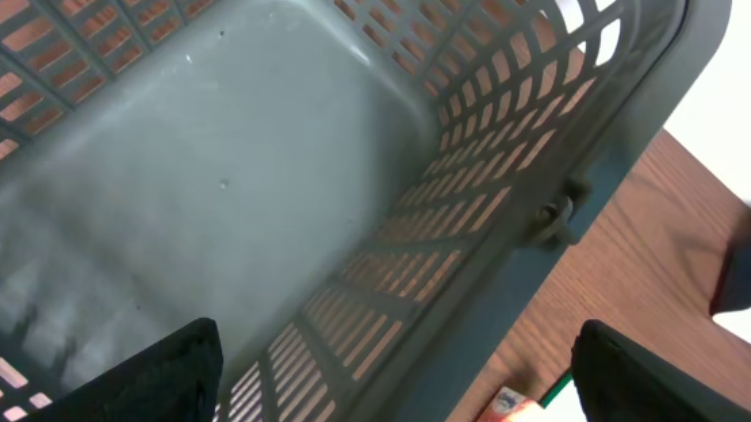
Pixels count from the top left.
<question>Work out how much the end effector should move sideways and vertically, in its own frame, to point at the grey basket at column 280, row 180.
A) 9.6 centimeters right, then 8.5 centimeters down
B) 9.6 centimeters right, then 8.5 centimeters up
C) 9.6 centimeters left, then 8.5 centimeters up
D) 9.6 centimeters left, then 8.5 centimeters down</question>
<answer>D</answer>
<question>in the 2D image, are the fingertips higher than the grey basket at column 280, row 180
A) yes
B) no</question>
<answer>B</answer>
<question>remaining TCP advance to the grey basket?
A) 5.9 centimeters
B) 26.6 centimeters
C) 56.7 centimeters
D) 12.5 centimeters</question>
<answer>B</answer>
